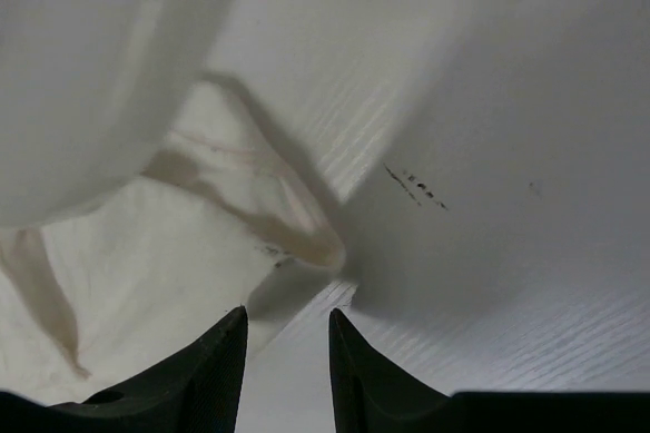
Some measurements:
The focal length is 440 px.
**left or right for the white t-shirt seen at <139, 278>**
left

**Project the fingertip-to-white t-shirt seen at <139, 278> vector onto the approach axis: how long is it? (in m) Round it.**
0.04 meters

